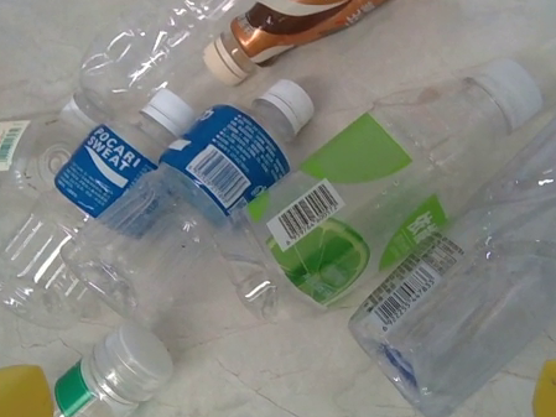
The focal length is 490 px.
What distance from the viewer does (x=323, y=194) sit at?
0.695 ft

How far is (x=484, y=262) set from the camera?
0.584 feet

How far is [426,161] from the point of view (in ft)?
0.666

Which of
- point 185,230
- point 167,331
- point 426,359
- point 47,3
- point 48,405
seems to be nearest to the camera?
point 48,405

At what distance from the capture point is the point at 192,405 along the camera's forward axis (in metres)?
0.265

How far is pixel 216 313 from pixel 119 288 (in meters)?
0.063

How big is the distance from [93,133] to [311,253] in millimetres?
163

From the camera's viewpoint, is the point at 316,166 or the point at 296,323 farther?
the point at 296,323

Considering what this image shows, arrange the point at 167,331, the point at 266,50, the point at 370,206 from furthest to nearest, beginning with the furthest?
the point at 266,50
the point at 167,331
the point at 370,206

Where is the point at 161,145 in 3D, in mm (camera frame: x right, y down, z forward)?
(-71, -39, 297)

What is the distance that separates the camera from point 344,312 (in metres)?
0.249

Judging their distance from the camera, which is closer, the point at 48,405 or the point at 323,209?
the point at 48,405

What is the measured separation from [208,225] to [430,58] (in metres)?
0.162

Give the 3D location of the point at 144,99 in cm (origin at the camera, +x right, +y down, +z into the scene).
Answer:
(-9.6, -7.9, 35.1)

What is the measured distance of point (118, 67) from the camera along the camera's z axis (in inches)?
13.43

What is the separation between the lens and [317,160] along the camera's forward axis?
22.2 cm

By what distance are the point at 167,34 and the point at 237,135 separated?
12.2cm

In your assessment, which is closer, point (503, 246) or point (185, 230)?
point (503, 246)

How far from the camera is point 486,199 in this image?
0.641ft

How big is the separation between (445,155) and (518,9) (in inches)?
5.06

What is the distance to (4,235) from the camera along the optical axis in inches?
15.56

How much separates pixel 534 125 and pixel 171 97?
20.7cm

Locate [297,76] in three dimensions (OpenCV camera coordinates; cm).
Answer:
(1.3, -8.8, 32.3)
